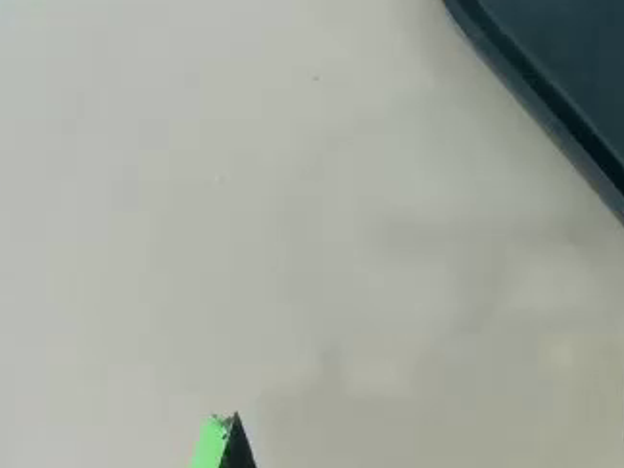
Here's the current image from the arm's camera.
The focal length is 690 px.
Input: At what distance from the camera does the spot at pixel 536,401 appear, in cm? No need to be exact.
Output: about 25 centimetres
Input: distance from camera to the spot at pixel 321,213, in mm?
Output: about 285 millimetres
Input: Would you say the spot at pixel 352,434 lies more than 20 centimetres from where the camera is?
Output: yes
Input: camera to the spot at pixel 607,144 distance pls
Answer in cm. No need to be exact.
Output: about 25 centimetres
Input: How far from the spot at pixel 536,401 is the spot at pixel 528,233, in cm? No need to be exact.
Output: about 7 centimetres
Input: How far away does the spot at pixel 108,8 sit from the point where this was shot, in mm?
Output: about 319 millimetres
